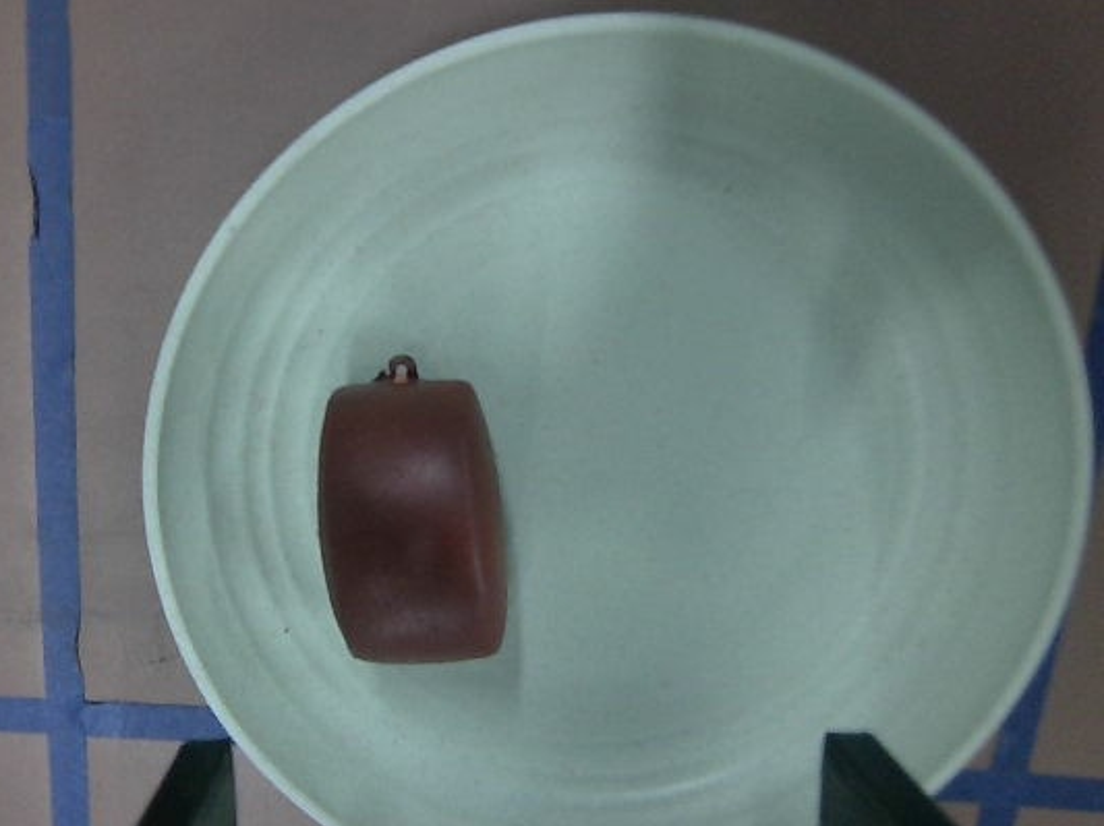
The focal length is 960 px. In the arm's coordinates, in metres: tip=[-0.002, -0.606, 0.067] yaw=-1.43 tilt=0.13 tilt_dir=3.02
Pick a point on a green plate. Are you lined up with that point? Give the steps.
Green plate: pixel (757, 328)
Spot straight below the gripper: (511, 637)
Offset right in the image ≈ 0.055 m
Offset up in the image ≈ 0.063 m
Image right, in the arm's axes = (cos(yaw), sin(yaw)) = (cos(-1.43), sin(-1.43)) = (0.140, -0.990)
Image up, in the arm's axes = (-sin(yaw), cos(yaw)) = (0.990, 0.140)
Move = offset right × image right + offset up × image up = 0.055 × (0.140, -0.990) + 0.063 × (0.990, 0.140) = (0.070, -0.046) m
Target = tip + move = (-0.002, -0.606) + (0.070, -0.046) = (0.068, -0.652) m
Length of the move = √(0.070² + (-0.046)²) = 0.084 m
Lined up (within 0.02 m)? 0.084 ≥ 0.02, so no
